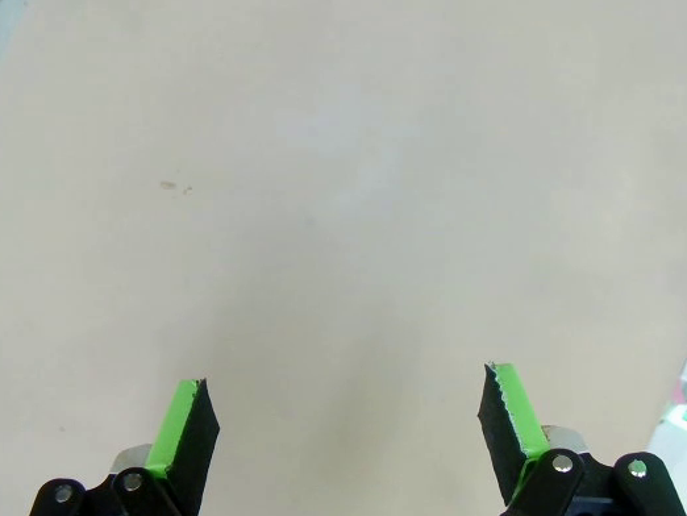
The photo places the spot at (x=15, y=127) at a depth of 0.278 m.
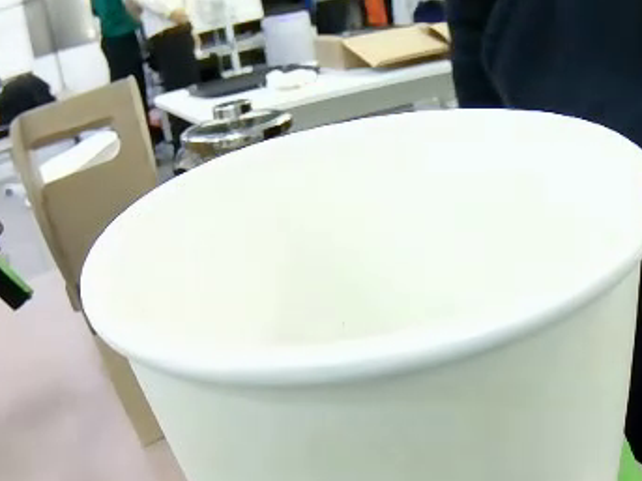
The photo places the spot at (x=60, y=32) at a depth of 5.916 m.
